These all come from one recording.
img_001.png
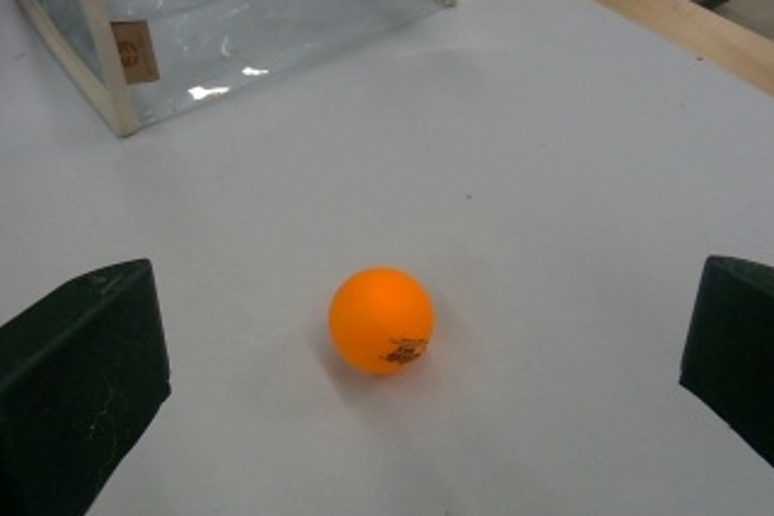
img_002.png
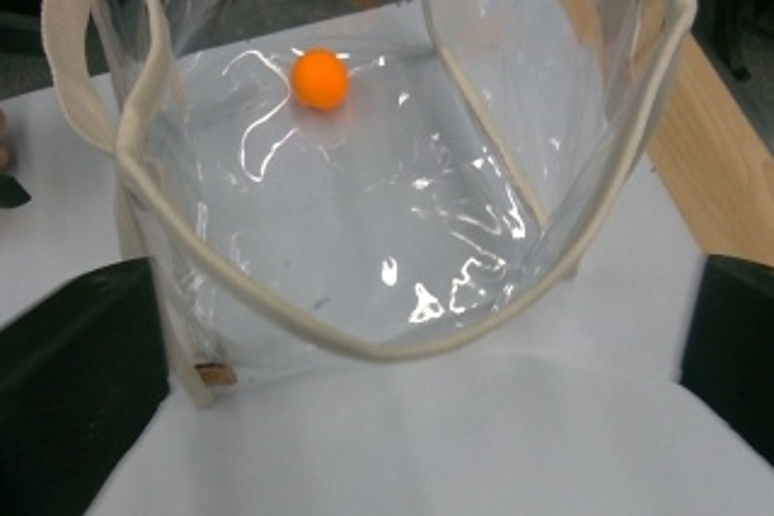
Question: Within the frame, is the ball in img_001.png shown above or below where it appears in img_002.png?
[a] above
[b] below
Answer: [b] below

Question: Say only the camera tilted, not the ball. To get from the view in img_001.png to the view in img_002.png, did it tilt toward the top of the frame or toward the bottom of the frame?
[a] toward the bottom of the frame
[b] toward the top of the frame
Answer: [a] toward the bottom of the frame

